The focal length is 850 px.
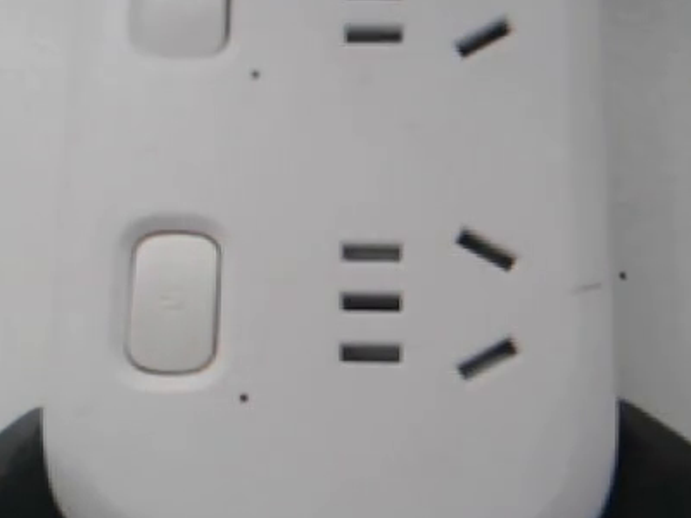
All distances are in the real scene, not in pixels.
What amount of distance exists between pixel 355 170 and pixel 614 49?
61 mm

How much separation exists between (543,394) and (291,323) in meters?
0.031

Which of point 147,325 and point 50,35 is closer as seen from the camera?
point 147,325

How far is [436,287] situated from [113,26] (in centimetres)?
5.4

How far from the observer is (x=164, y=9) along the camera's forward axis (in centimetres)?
11.2

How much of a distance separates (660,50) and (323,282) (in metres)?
0.076

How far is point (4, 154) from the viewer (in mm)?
140

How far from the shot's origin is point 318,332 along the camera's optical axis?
100 millimetres

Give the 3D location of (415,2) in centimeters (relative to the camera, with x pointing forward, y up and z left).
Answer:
(11.1, 3.3, -0.9)

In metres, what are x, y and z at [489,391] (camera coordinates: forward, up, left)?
(0.099, -0.015, -0.017)

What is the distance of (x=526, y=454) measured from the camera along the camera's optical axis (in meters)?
0.098

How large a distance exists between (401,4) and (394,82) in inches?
0.43

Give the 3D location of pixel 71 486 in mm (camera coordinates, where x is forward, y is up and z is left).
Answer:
(98, -26, 32)

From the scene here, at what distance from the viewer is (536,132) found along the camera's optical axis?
0.107 m

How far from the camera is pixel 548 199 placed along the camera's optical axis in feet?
0.344

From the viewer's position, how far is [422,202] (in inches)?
4.09

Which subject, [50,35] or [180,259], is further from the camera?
[50,35]

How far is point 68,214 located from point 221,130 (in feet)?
0.072

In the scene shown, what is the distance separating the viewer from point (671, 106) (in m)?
0.140

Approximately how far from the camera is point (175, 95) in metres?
0.108

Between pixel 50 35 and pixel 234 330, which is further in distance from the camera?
pixel 50 35
